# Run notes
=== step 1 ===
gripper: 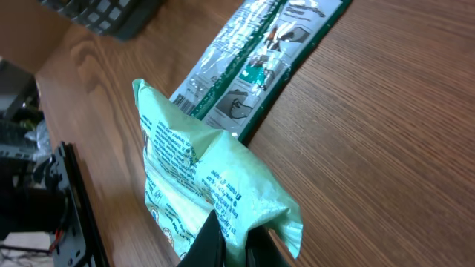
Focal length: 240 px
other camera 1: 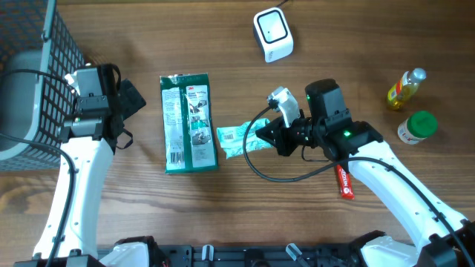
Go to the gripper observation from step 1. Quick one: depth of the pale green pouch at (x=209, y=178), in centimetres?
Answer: approx. 8.9 centimetres
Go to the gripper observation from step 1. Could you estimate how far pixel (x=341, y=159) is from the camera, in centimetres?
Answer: approx. 22.4 centimetres
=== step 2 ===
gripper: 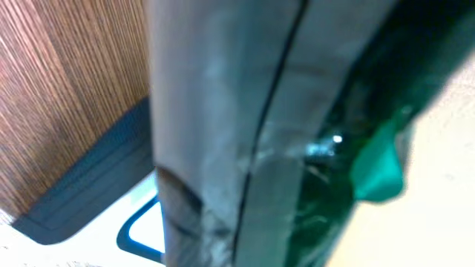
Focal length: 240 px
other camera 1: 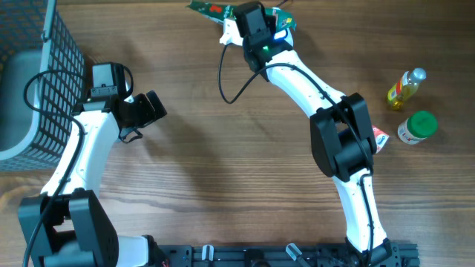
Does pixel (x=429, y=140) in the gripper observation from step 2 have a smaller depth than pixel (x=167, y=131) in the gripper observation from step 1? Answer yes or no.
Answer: no
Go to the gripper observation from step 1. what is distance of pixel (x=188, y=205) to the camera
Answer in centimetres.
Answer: approx. 11.0 centimetres
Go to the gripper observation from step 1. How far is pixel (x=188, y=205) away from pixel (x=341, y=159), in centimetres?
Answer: approx. 16.6 centimetres
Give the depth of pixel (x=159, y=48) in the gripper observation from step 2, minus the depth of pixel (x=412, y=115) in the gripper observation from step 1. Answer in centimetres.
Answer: -3.8 centimetres
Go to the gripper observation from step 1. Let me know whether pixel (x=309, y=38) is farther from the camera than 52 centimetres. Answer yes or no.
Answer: no
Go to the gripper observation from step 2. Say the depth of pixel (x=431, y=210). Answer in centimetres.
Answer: approx. 22.2 centimetres
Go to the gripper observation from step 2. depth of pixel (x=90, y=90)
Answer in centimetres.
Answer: approx. 14.5 centimetres
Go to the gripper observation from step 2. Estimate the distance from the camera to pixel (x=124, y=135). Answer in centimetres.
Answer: approx. 16.2 centimetres
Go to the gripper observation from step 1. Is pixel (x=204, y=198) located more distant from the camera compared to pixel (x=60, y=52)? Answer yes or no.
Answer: no
